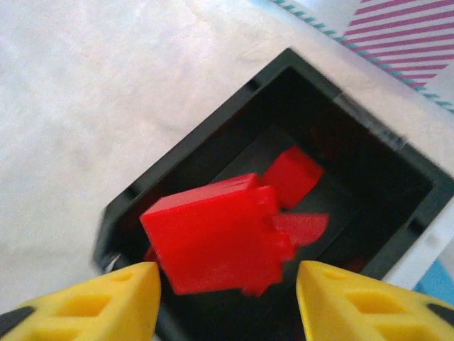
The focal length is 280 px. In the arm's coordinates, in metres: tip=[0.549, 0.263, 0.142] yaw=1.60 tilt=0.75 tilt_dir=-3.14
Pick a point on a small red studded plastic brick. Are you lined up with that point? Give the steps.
Small red studded plastic brick: at (294, 173)
Spot straight below the gripper: (224, 265)
Offset right in the picture ≈ 0.050 m
Offset up in the picture ≈ 0.063 m
Picture right, in the arm's axes = (cos(yaw), sin(yaw)) = (cos(1.60), sin(1.60)) = (-0.029, 1.000)
Picture up, in the arm's axes = (-sin(yaw), cos(yaw)) = (-1.000, -0.029)
Move = offset right * picture right + offset up * picture up = 0.050 * (-0.029, 1.000) + 0.063 * (-1.000, -0.029) = (-0.064, 0.048) m
New position = tip + move = (0.549, 0.263) + (-0.064, 0.048) = (0.485, 0.311) m
Distance to move = sqrt((-0.064)^2 + 0.048^2) = 0.080 m
Lined up (within 0.02 m)? 0.080 >= 0.02, so no
